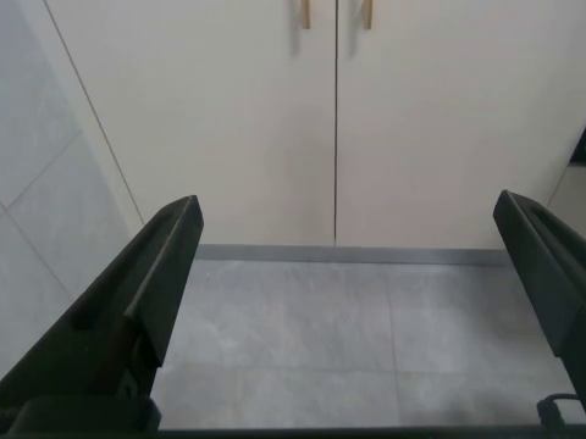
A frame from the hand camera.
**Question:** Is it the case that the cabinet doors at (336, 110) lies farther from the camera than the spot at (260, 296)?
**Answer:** No.

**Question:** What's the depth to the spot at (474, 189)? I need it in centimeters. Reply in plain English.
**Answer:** The z-distance from the camera to the spot at (474, 189) is 74.6cm.

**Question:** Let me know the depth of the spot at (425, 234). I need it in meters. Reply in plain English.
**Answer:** Seen from the camera, the spot at (425, 234) lies at a depth of 0.845m.

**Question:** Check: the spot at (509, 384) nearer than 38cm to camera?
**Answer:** No.

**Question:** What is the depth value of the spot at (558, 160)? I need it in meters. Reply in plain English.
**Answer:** Looking through the camera, the spot at (558, 160) is about 0.680m away.

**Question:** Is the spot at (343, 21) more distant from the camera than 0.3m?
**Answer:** Yes.

